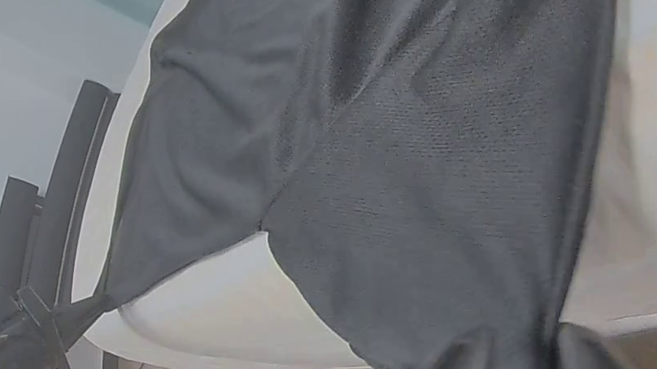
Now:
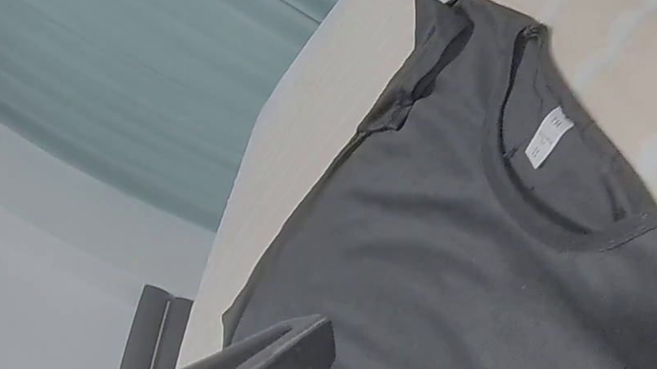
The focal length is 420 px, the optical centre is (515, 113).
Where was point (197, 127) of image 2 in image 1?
out of view
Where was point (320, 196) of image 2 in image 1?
out of view
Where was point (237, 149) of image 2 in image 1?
out of view
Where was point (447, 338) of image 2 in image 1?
out of view
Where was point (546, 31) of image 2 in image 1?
out of view
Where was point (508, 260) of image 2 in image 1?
out of view
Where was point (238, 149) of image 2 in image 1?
out of view
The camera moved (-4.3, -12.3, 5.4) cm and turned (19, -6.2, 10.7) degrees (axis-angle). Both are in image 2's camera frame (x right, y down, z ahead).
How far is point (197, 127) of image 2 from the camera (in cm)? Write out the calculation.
In image 1: out of view, so can't triangulate
Depth ≈ 181.6 cm
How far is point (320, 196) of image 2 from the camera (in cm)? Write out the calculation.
In image 1: out of view, so can't triangulate
Depth ≈ 45.0 cm
